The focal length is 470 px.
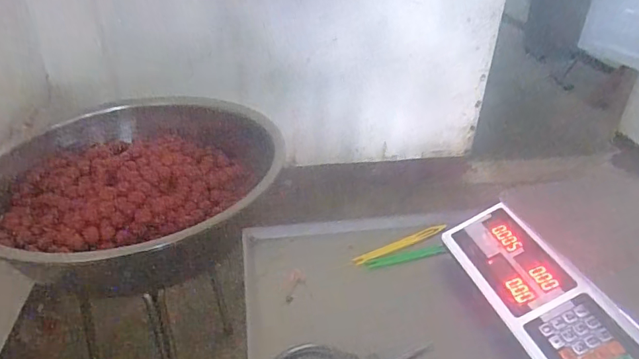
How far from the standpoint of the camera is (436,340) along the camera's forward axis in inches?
23.01

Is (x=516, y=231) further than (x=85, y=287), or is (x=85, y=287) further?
(x=85, y=287)

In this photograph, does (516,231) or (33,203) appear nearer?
(516,231)

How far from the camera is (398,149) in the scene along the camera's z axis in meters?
2.150

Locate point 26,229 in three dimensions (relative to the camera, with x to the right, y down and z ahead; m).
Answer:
(-0.637, 0.109, 1.031)

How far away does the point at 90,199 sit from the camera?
1042 mm

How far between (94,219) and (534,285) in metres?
0.865

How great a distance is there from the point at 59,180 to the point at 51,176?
24 millimetres

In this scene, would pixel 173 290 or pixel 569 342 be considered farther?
pixel 173 290

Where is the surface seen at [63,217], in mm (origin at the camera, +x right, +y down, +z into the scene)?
(-569, 86, 1055)

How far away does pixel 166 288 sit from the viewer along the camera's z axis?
107.3 centimetres

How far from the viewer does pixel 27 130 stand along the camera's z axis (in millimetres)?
1338

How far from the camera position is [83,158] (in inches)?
47.30

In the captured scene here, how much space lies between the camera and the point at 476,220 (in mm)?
701

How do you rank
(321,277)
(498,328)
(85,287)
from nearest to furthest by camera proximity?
(498,328) → (321,277) → (85,287)

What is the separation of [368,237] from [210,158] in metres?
0.651

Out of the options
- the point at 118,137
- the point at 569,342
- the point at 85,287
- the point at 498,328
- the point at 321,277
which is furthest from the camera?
the point at 118,137

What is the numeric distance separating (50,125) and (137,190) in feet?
1.431

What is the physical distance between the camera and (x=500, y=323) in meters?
0.588

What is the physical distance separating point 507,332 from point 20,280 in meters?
0.984

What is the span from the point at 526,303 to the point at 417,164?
5.568 ft

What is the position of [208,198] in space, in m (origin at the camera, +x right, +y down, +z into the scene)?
(-0.264, 0.044, 1.126)

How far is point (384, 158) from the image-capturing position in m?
2.180
